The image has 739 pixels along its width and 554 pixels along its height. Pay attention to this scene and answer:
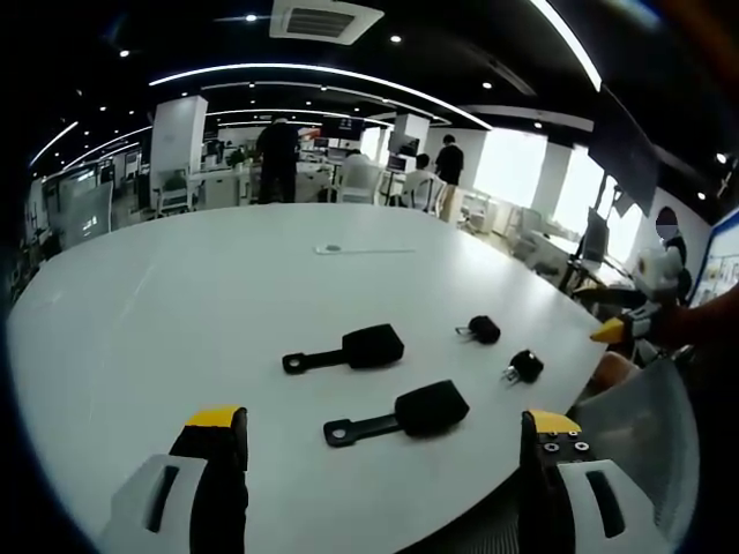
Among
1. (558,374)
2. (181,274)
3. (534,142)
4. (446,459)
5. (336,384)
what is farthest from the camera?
(534,142)

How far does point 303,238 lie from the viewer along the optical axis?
0.66 meters

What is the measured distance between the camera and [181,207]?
207.5 cm

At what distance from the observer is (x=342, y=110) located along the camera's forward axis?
5198 mm

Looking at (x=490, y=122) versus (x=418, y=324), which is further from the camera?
(x=490, y=122)

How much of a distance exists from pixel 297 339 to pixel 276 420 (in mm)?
132

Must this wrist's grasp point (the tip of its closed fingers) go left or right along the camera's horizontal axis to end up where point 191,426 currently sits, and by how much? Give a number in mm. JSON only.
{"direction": "left", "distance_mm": 83}

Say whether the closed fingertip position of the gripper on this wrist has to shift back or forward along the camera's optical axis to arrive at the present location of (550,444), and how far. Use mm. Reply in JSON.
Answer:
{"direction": "back", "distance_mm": 55}

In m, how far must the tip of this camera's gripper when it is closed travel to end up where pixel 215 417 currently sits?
0.08

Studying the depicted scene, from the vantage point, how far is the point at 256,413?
22.1cm

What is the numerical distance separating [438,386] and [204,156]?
617.1 centimetres

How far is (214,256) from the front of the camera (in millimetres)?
493

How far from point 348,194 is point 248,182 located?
4.437 ft

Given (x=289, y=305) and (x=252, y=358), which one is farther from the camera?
(x=289, y=305)

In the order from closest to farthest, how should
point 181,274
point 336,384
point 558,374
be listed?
point 336,384, point 558,374, point 181,274

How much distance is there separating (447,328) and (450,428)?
198mm

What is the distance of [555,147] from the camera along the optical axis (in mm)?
3206

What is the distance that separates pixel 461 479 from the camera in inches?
7.55

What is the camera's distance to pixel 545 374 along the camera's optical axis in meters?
0.34

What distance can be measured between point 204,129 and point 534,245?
701.4cm

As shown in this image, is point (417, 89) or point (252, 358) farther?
point (417, 89)

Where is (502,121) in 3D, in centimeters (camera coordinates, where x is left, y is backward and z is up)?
(-269.9, -391.8, 384.4)

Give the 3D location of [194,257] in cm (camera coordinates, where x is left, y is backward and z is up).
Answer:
(46.3, -47.3, 9.2)

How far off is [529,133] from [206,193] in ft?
18.97

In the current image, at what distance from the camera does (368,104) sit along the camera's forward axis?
4930 mm

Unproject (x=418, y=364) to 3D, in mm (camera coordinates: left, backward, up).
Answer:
(-53, -334, -98)

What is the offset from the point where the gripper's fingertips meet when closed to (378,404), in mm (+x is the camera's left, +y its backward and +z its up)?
(7, -150, -69)
